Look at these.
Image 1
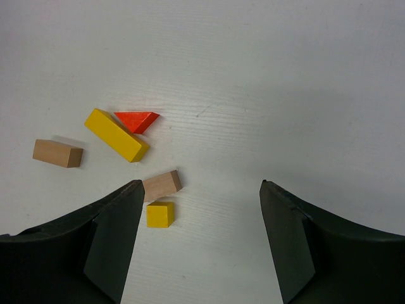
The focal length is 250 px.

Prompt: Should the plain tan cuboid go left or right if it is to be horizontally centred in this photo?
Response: right

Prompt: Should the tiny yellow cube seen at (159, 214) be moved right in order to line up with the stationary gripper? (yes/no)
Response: yes

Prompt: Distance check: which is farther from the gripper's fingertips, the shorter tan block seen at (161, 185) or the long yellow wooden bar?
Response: long yellow wooden bar

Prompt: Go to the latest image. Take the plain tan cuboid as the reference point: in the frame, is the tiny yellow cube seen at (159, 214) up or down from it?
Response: down

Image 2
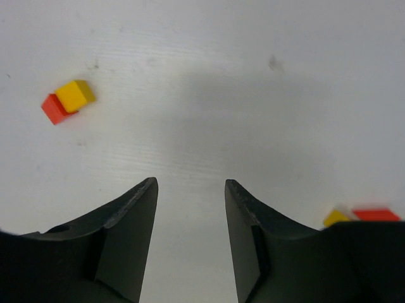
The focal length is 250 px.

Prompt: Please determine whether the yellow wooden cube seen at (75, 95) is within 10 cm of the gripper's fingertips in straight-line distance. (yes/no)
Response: no

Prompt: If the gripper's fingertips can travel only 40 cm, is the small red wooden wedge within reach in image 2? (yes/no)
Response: yes

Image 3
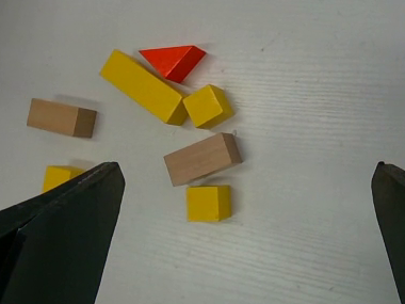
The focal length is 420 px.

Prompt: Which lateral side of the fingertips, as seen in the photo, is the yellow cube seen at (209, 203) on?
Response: left

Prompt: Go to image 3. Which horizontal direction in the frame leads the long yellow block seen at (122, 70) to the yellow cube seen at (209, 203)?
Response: right

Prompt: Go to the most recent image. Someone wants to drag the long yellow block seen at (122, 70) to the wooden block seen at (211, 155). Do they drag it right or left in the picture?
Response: right

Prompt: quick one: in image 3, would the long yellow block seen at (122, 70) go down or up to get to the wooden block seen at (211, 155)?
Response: down

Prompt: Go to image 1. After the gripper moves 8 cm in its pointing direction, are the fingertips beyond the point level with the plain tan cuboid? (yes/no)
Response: no

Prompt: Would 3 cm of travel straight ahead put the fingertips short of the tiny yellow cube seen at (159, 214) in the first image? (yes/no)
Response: yes

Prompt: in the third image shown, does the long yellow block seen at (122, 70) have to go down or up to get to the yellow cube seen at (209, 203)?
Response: down

